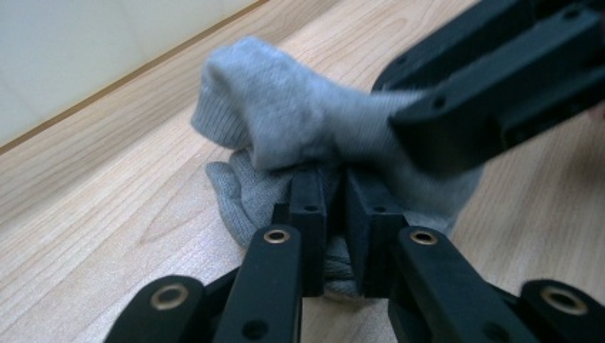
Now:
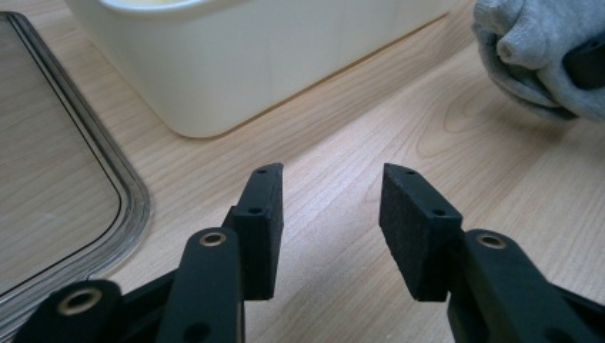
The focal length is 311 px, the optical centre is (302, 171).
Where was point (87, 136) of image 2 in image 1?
out of view
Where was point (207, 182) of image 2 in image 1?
out of view
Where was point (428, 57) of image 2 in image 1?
[277, 30]
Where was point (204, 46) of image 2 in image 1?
out of view
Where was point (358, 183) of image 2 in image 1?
[141, 216]
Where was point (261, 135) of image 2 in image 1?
[27, 162]
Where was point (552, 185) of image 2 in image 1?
hidden
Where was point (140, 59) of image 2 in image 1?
out of view
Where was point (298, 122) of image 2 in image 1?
[85, 137]
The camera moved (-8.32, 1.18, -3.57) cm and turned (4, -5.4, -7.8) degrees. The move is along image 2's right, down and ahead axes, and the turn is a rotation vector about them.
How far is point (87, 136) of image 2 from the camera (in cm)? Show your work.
Match in image 1: out of view, so can't triangulate
Depth ≈ 17.2 cm
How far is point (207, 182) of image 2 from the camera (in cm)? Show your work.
Match in image 1: out of view, so can't triangulate
Depth ≈ 16.0 cm
